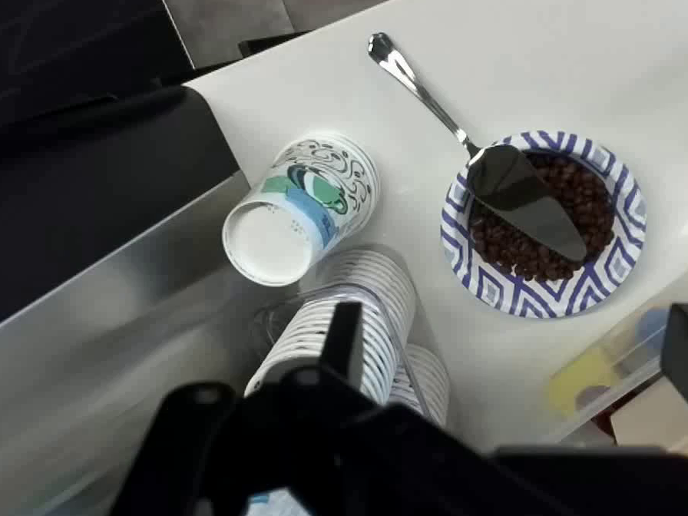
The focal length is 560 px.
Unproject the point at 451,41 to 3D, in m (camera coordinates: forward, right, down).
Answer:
(0.410, 0.080, -0.161)

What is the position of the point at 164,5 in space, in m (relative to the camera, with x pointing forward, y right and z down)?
(1.370, -0.413, -0.589)

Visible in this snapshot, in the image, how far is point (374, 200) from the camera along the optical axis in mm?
457

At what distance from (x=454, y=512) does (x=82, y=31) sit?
64.51 inches

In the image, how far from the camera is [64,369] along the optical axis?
0.312 metres

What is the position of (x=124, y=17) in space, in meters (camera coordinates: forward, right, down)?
(1.414, -0.518, -0.576)

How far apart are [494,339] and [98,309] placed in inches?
12.78

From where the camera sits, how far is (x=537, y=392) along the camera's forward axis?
0.514 metres

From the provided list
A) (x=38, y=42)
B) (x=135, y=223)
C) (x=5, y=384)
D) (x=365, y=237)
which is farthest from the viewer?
(x=38, y=42)

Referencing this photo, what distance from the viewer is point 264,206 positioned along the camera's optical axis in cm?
36.2

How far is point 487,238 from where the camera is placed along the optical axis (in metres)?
0.445

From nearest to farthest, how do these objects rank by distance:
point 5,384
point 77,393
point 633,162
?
point 5,384 → point 77,393 → point 633,162

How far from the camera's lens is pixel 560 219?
0.394 metres

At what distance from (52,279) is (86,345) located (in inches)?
1.62

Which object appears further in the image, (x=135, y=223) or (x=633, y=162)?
(x=633, y=162)

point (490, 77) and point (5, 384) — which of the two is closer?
point (5, 384)

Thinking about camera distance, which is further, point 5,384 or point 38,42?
point 38,42

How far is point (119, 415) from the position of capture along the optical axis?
1.129ft

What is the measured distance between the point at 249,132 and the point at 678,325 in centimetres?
39.7

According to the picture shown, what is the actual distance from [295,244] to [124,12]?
128.8cm

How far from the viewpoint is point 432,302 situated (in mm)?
503

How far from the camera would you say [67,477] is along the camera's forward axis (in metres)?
0.315

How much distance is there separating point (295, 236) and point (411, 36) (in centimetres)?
18.1
